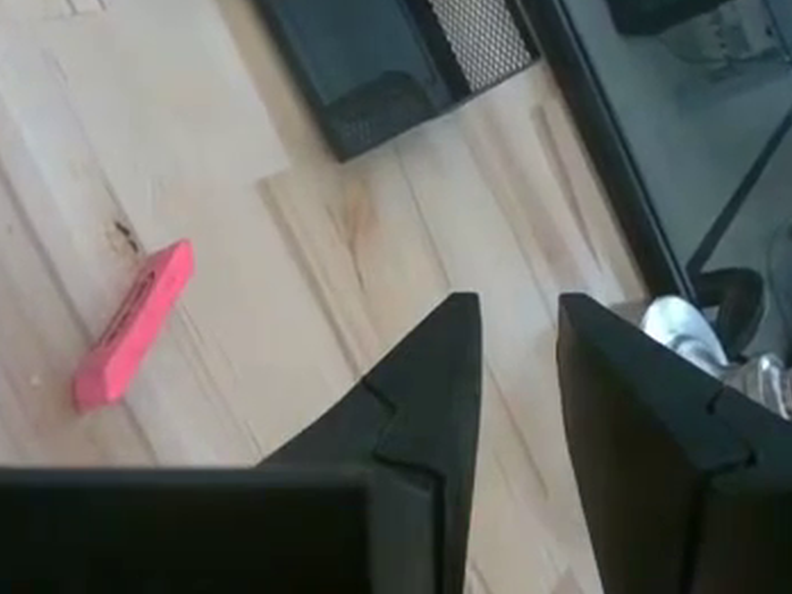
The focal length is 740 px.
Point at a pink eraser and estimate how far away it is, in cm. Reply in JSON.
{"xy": [107, 370], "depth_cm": 18.5}
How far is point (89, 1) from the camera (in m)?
0.234
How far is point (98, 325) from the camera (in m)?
0.206
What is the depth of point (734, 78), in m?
3.049
